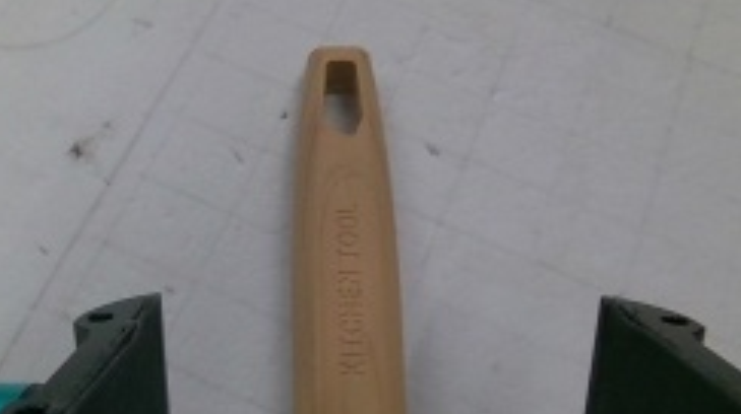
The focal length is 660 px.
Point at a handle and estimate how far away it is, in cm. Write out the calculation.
Pixel: (349, 333)
Endpoints: (293, 313), (397, 310)
Apparent size = sqrt((397 - 293)^2 + (313 - 310)^2) = 104 px
Real size: about 2.2 cm
Distance from the camera = focal length * real size / apparent size = 660 * 2.2 / 104 = 14.0 cm
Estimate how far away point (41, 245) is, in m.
0.157
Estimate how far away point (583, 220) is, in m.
0.167
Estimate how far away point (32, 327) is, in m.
0.151
